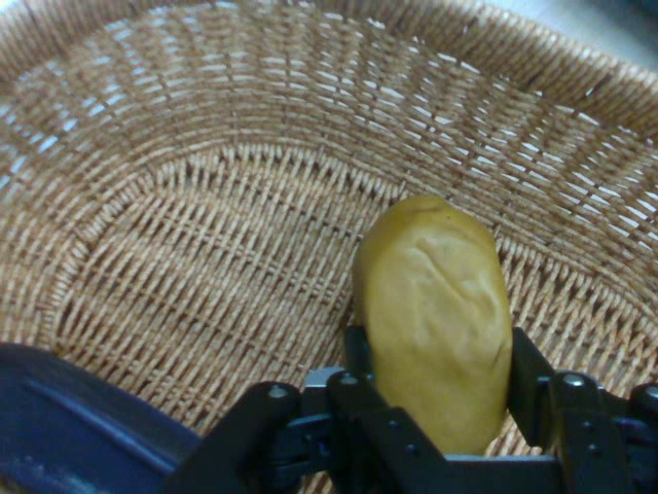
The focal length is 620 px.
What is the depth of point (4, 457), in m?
0.21
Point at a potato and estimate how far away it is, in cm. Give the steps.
Position in the image: (437, 310)
Opposite edges: (365, 332), (511, 320)
Apparent size = sqrt((511 - 365)^2 + (332 - 320)^2) = 146 px
True size: about 4.0 cm
Depth = focal length * true size / apparent size = 620 * 4.0 / 146 = 17.0 cm
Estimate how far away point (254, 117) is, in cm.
26.1
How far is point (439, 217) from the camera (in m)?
0.19
